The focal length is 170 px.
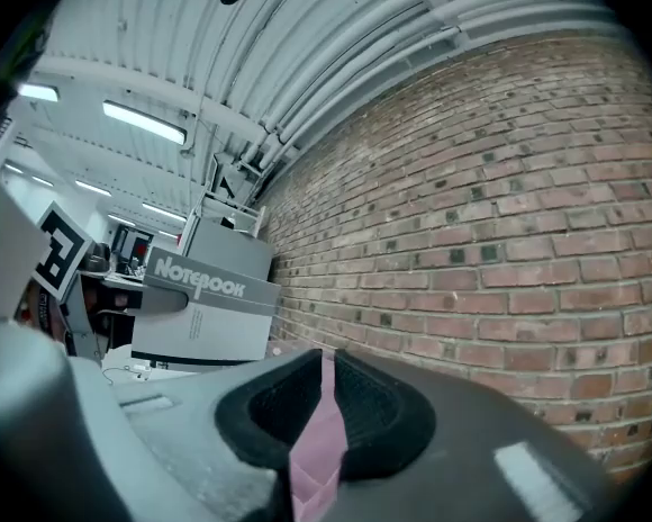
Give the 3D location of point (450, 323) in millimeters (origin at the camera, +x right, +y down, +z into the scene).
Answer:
(298, 148, 340)

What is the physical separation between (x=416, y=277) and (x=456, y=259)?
11.9cm

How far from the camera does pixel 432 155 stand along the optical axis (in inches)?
19.61

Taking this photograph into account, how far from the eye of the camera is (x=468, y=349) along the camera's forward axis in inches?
11.42

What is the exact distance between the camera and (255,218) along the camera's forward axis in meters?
1.589

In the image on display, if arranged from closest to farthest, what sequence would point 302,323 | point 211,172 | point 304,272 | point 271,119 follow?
point 302,323
point 304,272
point 271,119
point 211,172

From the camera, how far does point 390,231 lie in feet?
1.809

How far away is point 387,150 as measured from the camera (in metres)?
0.671

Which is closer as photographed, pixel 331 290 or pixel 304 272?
pixel 331 290

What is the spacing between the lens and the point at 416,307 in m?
0.417

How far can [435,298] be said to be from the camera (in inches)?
15.19

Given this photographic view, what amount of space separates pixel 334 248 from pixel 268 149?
1.615m

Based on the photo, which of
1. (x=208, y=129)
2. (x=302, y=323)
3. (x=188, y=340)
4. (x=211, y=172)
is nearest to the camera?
(x=188, y=340)

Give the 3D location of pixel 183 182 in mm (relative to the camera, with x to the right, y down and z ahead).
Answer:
(-2759, -1539, 2595)

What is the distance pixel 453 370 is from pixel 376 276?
348 millimetres

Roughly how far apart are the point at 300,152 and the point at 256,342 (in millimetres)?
1862

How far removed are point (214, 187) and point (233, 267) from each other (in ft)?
6.990

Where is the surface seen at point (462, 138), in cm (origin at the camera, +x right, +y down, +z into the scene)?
(45.8, -41.6, 41.1)

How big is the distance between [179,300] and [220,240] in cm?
84.0

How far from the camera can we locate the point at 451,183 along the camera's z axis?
42.4cm

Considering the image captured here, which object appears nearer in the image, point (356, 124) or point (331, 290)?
point (331, 290)

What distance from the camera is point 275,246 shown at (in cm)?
127.0

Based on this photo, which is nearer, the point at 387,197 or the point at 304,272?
the point at 387,197
